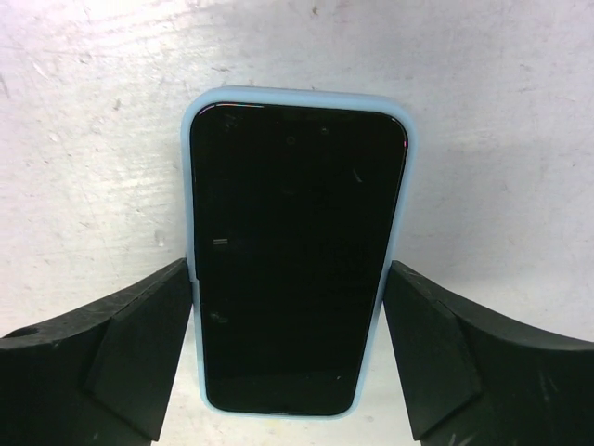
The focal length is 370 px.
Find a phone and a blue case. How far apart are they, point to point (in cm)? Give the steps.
Phone: at (295, 176), depth ≈ 12.3 cm
Blue case: at (246, 95), depth ≈ 11.6 cm
Offset in the image plane ≈ 2.9 cm
Depth offset = 12.3 - 11.6 = 0.7 cm
Total distance = √(offset in the image plane² + depth offset²) = √(2.9² + 0.7²) = 3.0 cm
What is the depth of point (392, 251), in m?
0.139
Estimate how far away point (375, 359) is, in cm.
17.7
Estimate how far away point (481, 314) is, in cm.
8.8
